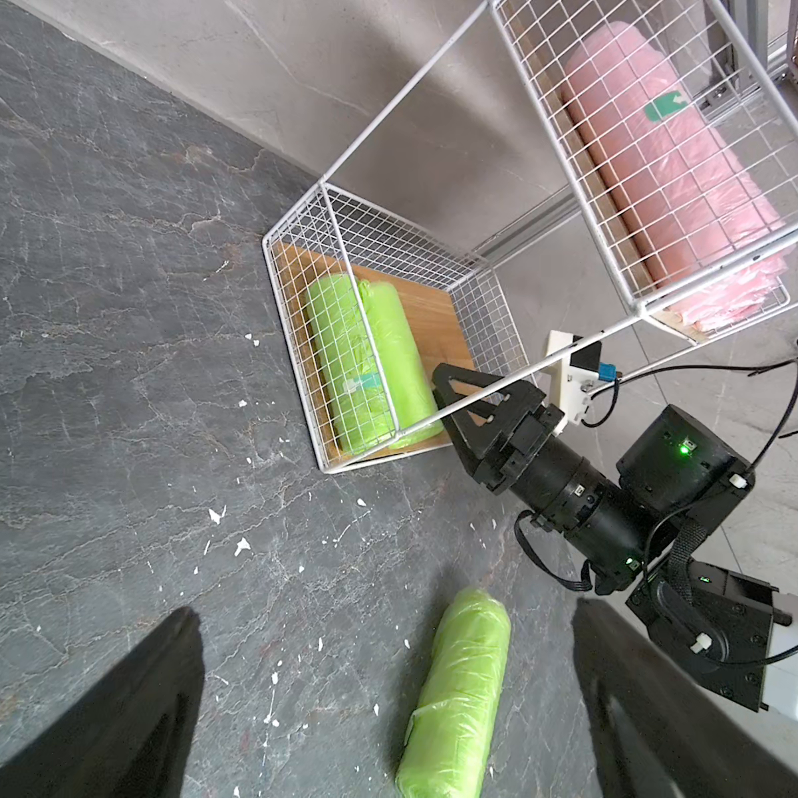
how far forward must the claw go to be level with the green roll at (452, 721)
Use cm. 10.6 cm along the approach axis.
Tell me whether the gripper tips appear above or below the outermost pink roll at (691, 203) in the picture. The gripper tips appear below the outermost pink roll at (691, 203) in the picture.
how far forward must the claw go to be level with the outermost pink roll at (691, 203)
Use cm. 15.6 cm along the approach axis.
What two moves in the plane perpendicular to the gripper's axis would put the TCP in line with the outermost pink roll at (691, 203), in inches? It's 5.5 in right and 2.5 in up.
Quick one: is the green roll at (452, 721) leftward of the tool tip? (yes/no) No.
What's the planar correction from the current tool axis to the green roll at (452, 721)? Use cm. You'd move 4.1 cm right and 23.2 cm down.
